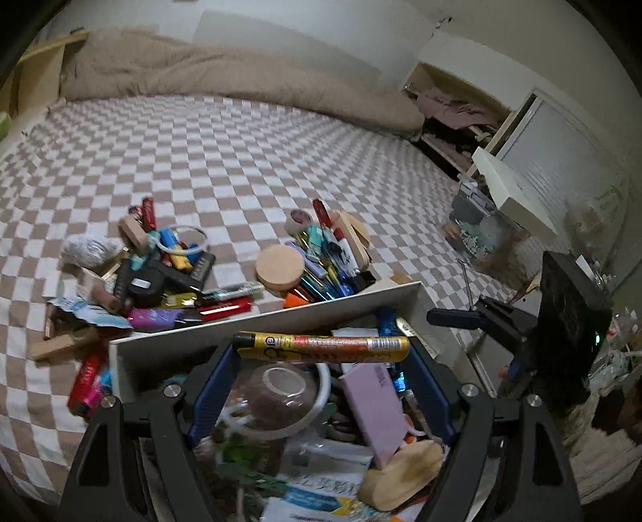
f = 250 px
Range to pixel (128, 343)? 11.2 centimetres.
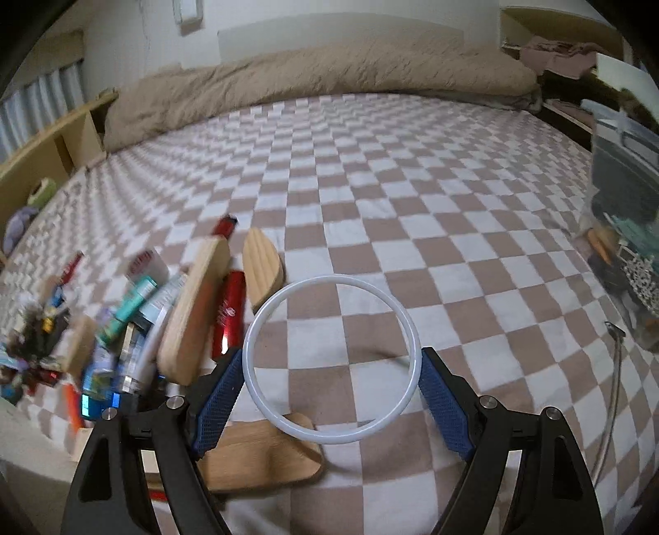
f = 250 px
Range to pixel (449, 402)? 7.2 centimetres.
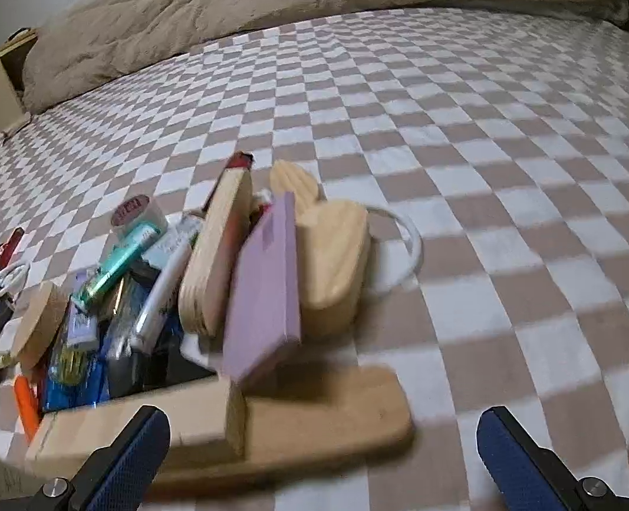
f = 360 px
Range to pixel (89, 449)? 12.0 centimetres.
